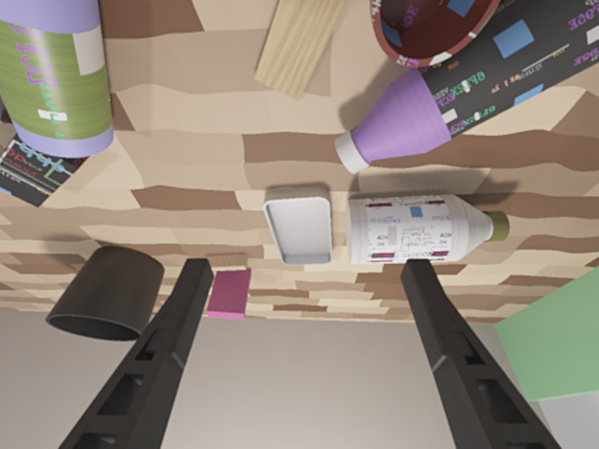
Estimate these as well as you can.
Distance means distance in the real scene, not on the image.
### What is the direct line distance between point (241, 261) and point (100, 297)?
~6.7 in.

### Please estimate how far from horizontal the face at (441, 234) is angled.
~44°.

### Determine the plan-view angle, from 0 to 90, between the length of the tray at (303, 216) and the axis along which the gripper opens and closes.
~84°.

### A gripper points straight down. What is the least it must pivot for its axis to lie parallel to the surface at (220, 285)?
~0°.

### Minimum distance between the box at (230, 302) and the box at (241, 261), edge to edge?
~0.7 in.

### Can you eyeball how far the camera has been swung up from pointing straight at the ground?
~51°.

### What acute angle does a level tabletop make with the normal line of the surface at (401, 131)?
~58°.

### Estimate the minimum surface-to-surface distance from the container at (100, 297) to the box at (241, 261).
~3.1 in.

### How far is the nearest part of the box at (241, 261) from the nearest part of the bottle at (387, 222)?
~5.7 in.

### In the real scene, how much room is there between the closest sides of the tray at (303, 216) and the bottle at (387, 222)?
~0.7 in.

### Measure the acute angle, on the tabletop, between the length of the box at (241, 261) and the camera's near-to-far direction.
~81°.

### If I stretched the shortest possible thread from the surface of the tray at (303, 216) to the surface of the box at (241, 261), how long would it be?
~2.0 in.

